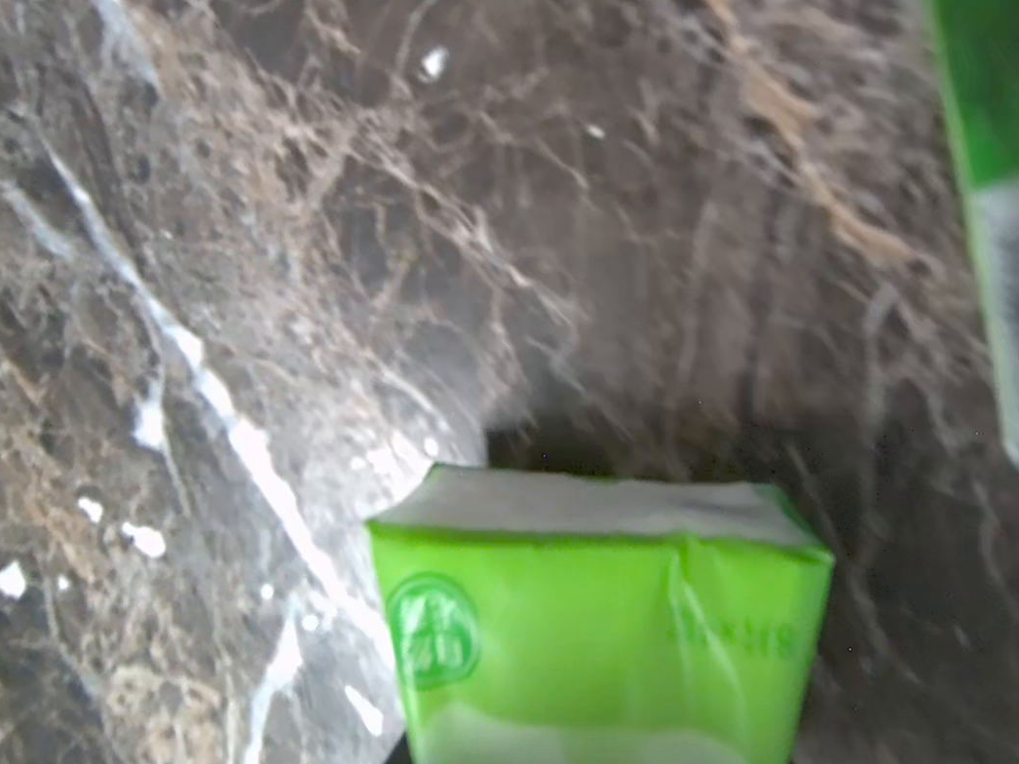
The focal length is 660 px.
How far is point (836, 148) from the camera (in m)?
0.095
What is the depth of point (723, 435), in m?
0.102
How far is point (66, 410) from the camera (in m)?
0.119
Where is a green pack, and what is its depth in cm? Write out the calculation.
Location: (603, 616)
Edges: (401, 696), (802, 696)
Span in pixels = 802 - 401 = 401 px
Physical span ≈ 4.4 cm
Depth = focal length · physical span / span in pixels = 660 · 4.4 / 401 = 7.2 cm
